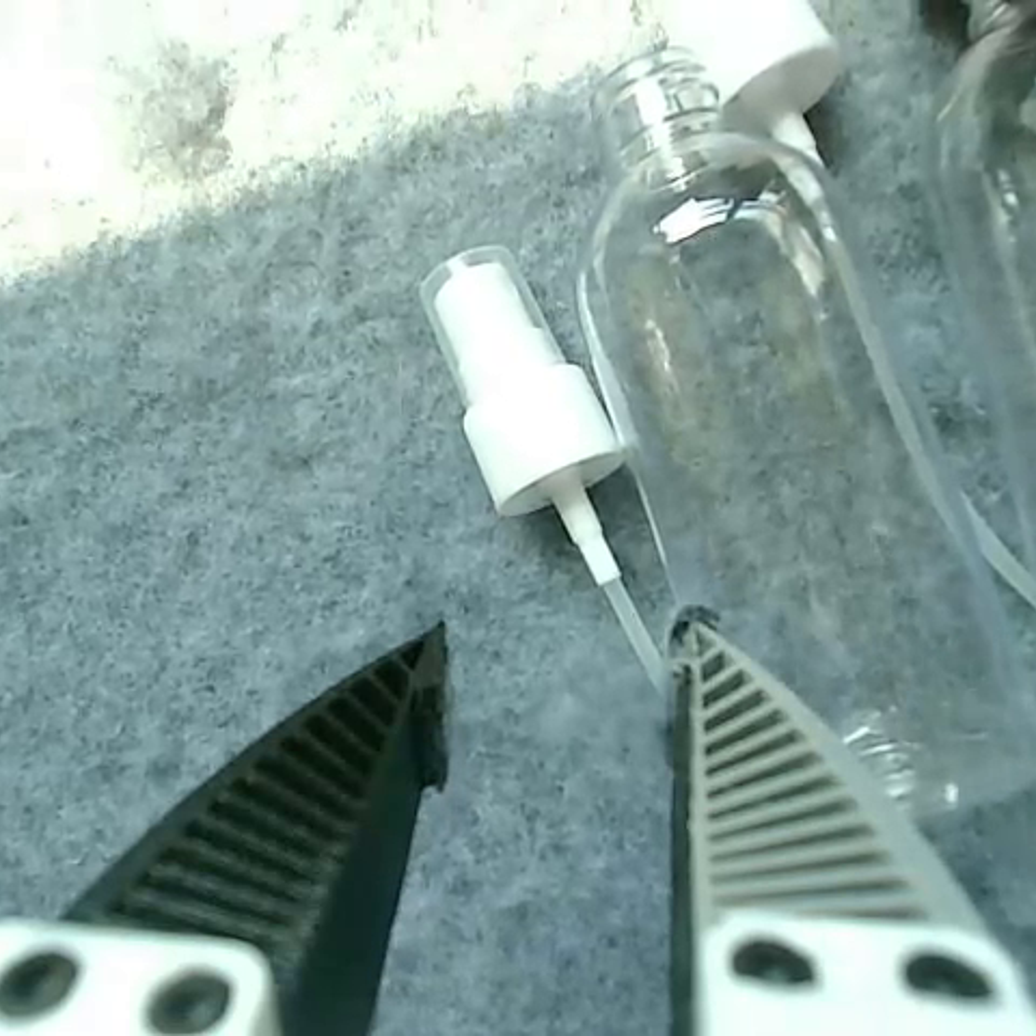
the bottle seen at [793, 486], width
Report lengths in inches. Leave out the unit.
1.7
